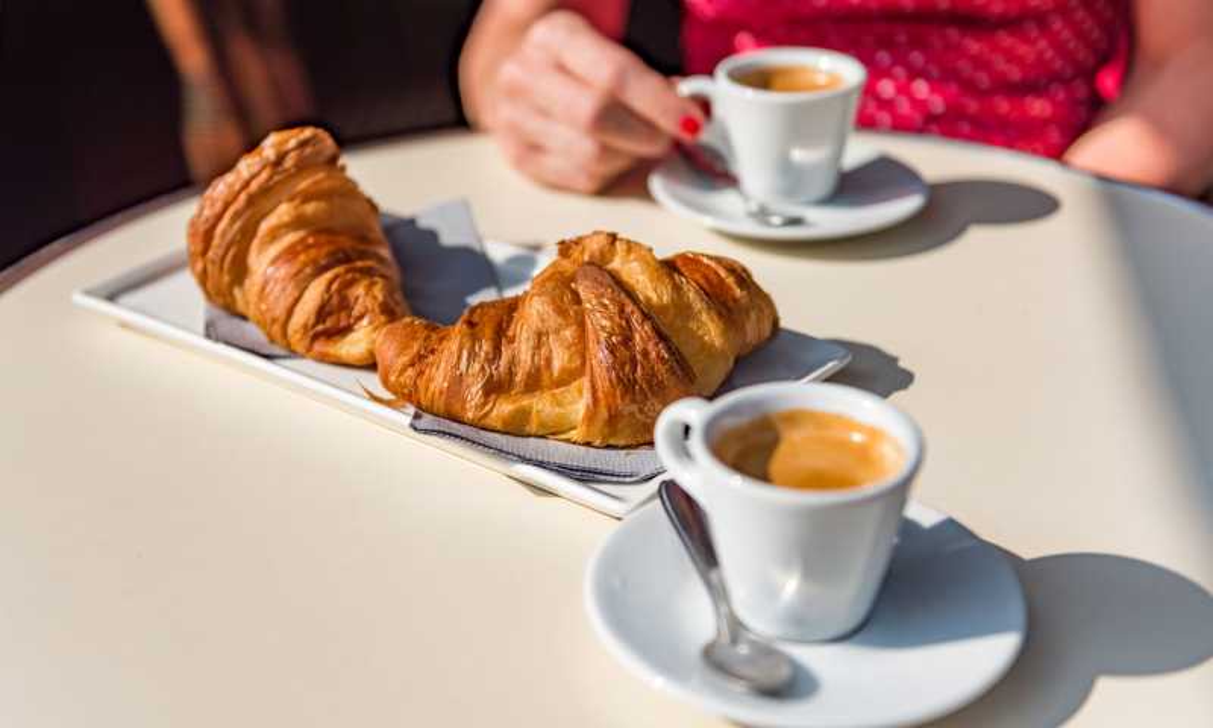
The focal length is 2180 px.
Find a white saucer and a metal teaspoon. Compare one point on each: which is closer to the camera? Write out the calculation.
White saucer: pixel (825, 220), depth ≈ 89.2 cm
Metal teaspoon: pixel (730, 630), depth ≈ 61.7 cm
Depths: 61.7 < 89.2
Answer: metal teaspoon
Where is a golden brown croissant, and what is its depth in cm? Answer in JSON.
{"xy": [582, 345], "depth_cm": 73.0}
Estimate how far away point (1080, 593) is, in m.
0.652
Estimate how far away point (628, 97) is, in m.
0.938
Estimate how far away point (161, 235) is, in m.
0.930
